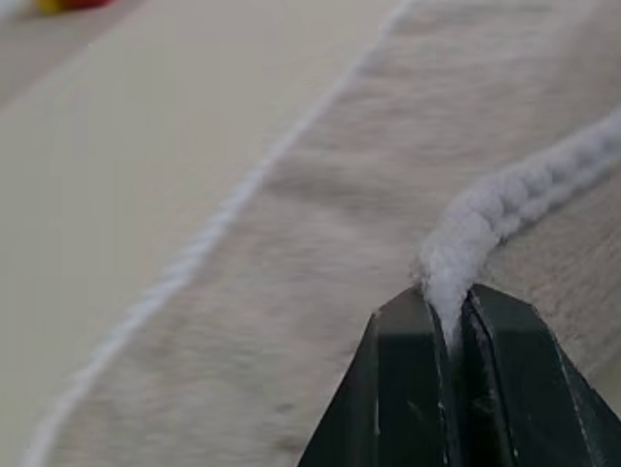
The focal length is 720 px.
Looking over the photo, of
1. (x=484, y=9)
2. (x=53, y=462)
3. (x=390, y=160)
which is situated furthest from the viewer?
(x=484, y=9)

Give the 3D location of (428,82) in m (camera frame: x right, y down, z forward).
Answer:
(0.049, -0.063, 0.294)

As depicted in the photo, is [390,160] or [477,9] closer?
[390,160]

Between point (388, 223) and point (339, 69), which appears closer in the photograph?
point (388, 223)

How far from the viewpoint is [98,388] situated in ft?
0.749

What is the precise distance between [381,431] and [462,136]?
20.4 centimetres

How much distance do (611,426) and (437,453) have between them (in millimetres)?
18

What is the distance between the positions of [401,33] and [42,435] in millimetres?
233

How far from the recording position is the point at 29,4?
2.140 feet

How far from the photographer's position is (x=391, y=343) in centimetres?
7.5

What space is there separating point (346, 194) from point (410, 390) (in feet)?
0.608

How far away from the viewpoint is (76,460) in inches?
8.12

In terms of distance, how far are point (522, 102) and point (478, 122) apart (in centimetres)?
1.8

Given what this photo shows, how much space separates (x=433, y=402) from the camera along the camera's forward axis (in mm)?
67

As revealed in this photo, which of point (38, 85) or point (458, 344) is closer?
point (458, 344)

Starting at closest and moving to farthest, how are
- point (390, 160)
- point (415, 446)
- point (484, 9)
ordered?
point (415, 446) < point (390, 160) < point (484, 9)

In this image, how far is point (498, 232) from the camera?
0.353ft

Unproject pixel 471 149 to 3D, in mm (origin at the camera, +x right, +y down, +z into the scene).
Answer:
(57, -30, 246)

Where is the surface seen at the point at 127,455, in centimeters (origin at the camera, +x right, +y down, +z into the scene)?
(-4.9, 6.0, 19.7)

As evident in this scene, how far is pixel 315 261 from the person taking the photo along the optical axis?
22.9 centimetres

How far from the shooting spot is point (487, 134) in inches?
9.83

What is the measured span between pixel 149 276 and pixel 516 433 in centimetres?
21.8

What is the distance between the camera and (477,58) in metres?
0.294
